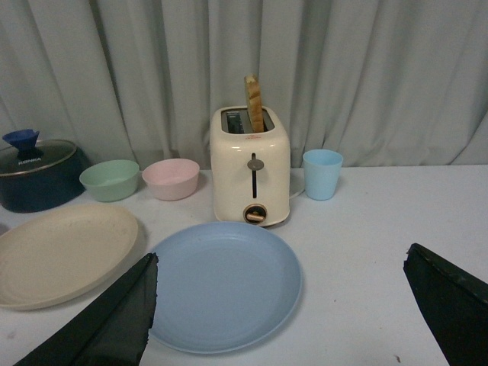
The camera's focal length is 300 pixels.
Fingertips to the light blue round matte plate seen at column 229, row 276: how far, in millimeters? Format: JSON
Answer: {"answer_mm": 350}
